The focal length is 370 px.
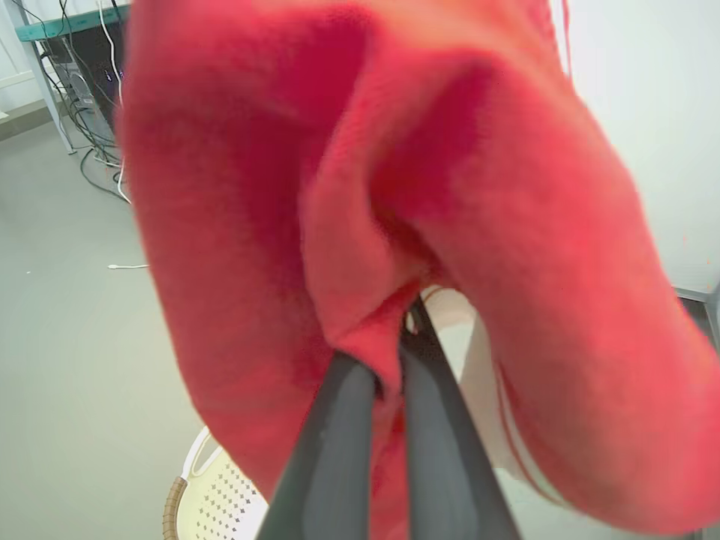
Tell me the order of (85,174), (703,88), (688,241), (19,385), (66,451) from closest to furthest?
(703,88) → (688,241) → (66,451) → (19,385) → (85,174)

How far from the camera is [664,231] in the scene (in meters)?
0.56

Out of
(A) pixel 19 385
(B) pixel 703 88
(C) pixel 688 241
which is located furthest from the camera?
(A) pixel 19 385

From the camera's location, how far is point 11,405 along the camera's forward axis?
736 millimetres

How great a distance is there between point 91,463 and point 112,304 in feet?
1.34

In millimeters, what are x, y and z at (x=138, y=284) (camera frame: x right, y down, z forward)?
(-552, 36, 957)

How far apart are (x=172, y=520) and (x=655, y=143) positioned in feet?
2.56

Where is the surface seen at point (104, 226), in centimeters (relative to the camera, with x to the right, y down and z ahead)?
(-80.1, -13.6, 120.4)

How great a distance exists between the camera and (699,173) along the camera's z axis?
48.8cm

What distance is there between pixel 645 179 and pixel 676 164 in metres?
0.04

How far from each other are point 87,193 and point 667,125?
1723mm

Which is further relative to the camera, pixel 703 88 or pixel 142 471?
pixel 142 471

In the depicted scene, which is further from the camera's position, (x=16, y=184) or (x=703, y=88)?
(x=16, y=184)

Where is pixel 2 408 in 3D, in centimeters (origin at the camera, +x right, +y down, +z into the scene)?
(-69.1, 26.8, 73.2)

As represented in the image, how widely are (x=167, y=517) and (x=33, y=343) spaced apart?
2.335 ft

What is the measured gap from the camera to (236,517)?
494mm

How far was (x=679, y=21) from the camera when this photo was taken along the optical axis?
15.78 inches

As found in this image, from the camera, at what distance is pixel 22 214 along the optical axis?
137.8 centimetres

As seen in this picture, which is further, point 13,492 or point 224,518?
point 13,492

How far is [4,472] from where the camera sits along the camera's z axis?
0.63 m

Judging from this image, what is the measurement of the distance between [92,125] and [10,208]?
48.7cm

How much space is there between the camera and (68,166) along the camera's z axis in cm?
164.9

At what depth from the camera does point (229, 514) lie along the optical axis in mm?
485
